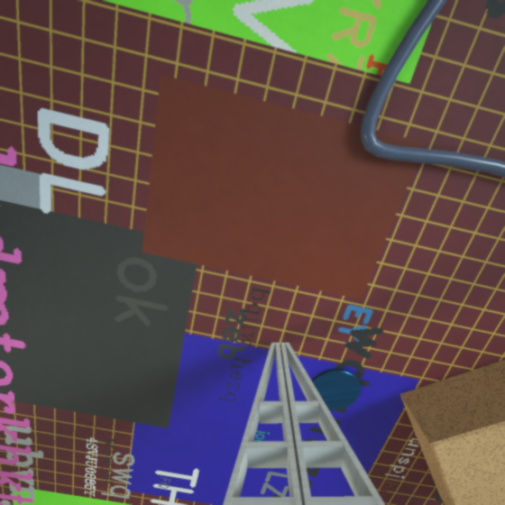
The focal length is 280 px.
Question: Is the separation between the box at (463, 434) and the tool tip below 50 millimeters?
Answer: no

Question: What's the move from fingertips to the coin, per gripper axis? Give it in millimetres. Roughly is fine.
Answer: right by 27, down by 23, forward by 2

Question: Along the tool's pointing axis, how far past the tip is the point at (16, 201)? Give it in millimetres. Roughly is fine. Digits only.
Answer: 8

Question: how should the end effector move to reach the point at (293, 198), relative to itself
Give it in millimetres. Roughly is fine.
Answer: right by 3, up by 60, forward by 7

